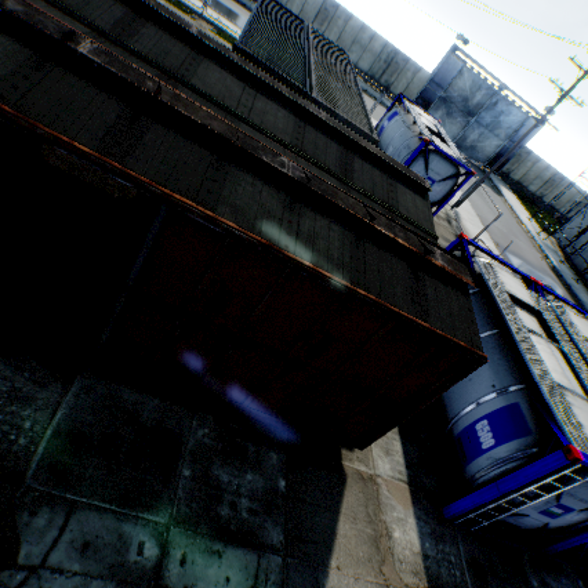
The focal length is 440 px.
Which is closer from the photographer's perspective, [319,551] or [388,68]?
[319,551]

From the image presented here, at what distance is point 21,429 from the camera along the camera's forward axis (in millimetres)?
5737

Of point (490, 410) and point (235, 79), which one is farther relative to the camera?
point (490, 410)

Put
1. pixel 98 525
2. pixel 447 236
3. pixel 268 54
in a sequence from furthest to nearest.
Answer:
pixel 447 236 > pixel 268 54 > pixel 98 525

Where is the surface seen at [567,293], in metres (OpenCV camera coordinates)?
(17.62, 0.03, 29.35)

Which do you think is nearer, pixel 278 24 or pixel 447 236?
pixel 278 24

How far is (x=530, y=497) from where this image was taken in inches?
328

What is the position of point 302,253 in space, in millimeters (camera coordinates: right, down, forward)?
(104, -516, 5767)

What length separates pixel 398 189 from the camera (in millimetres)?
9723

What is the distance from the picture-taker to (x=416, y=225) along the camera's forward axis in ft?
30.4

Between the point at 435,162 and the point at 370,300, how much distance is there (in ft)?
53.6

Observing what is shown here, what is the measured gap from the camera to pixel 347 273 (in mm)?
6038

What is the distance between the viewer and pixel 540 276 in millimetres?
28299

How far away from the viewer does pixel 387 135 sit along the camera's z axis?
23.8 meters

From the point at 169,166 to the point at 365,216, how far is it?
3063 mm

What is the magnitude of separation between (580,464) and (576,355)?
3931 millimetres

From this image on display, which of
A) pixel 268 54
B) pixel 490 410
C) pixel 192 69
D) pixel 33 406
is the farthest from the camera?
pixel 268 54

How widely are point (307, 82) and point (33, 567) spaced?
47.3 feet

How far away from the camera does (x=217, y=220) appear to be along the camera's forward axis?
5275 mm

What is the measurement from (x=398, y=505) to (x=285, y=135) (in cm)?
744

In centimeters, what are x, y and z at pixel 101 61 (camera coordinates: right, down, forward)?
(-240, -287, 554)

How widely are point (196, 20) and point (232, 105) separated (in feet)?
68.3

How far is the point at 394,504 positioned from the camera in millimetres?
8529
